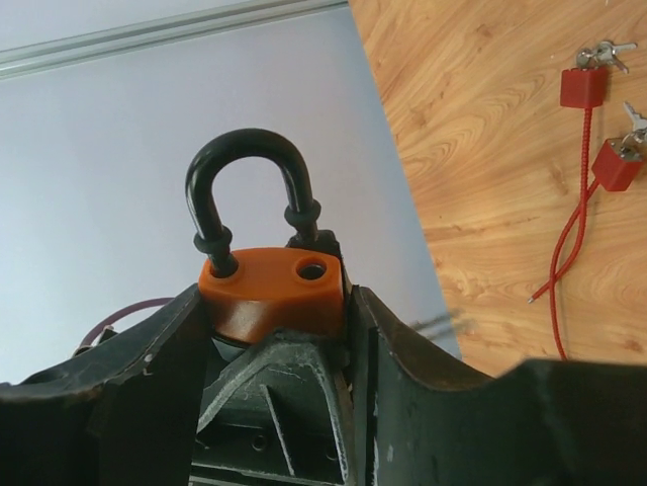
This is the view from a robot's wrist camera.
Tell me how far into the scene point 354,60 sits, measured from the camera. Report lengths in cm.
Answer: Approximately 81.6 centimeters
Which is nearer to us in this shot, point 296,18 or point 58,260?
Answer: Point 58,260
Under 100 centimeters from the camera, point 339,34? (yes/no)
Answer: Yes
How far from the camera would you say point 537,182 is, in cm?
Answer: Approximately 47.8 centimeters
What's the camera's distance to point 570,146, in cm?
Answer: Approximately 42.5 centimeters
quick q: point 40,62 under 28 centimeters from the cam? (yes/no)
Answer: No
